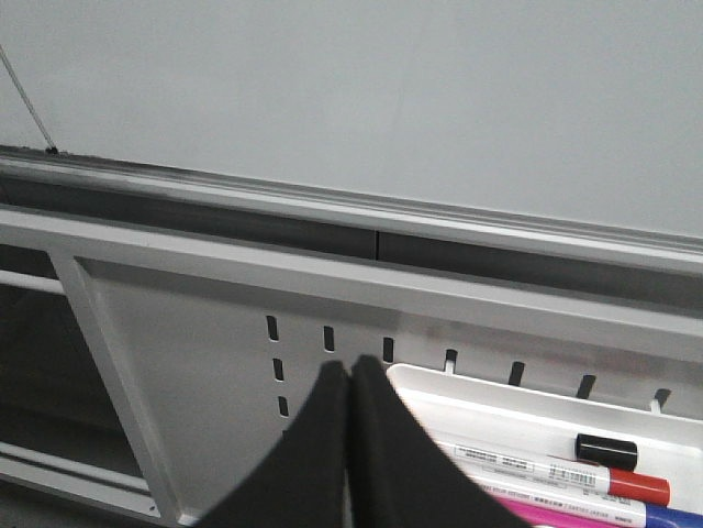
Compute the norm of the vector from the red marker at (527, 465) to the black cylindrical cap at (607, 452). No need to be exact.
Roughly 5 centimetres in a straight line.
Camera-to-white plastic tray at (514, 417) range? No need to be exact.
It's roughly 34 centimetres from the lens.
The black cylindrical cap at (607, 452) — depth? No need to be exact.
The camera is 32 centimetres from the black cylindrical cap at (607, 452).
